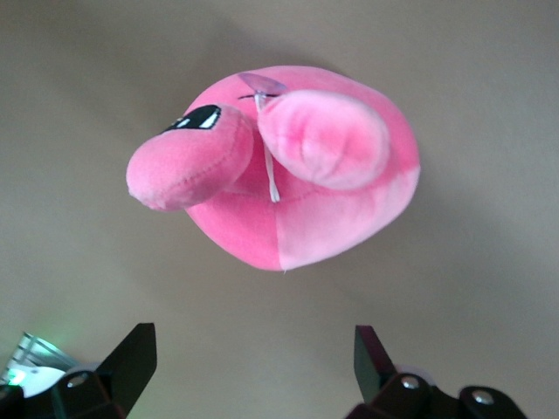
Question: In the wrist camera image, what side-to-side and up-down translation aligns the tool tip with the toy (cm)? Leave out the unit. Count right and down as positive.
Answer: (1.4, -8.3)

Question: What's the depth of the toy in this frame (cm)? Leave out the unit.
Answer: 14.0

